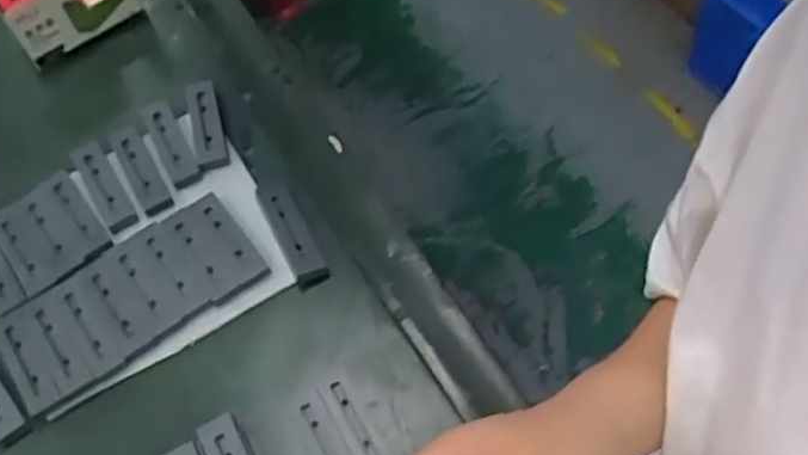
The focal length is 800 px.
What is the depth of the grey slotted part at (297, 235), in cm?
74.5
